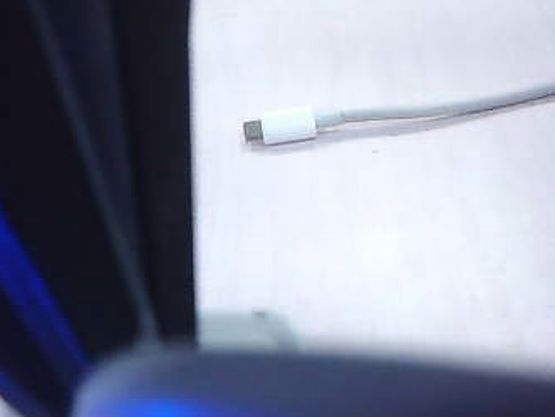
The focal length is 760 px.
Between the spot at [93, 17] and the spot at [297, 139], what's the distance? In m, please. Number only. 0.225
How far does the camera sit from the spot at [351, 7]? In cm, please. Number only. 35.0
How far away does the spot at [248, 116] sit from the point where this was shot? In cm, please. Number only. 29.7
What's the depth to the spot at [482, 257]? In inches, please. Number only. 9.2
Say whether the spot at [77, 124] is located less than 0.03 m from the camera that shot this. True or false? False.
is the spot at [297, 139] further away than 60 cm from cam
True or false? False.
